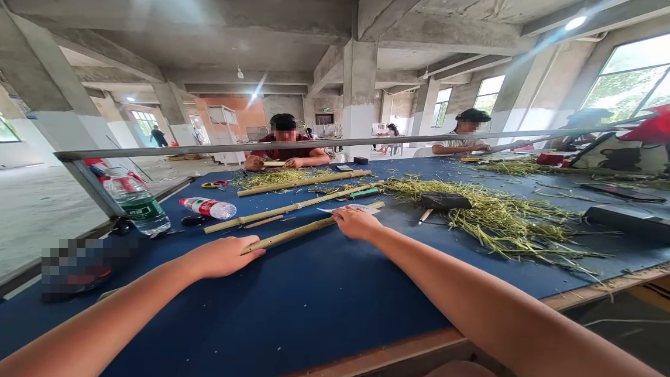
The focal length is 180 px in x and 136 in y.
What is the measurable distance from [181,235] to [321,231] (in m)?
0.37

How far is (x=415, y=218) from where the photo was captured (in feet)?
1.72

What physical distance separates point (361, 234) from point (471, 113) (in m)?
1.99

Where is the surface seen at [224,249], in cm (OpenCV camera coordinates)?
(-19.5, 14.4, 31.2)

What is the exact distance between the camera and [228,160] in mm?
5123

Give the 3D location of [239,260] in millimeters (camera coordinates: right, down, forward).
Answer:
(-172, 172, 319)

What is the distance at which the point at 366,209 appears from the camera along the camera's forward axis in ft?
1.76

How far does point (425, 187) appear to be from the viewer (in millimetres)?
733

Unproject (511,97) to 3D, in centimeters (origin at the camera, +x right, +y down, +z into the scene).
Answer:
(422.6, -288.7, 469.8)

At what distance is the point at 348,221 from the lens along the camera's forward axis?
41.9 centimetres

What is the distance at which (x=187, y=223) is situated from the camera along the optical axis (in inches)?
19.54

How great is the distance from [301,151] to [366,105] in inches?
123.98

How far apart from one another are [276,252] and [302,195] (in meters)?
0.36

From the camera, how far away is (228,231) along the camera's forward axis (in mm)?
475

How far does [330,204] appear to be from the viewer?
0.62 metres

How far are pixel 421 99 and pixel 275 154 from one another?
867.5 cm

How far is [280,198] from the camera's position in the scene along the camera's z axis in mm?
690

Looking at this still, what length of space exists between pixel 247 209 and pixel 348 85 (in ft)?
12.95
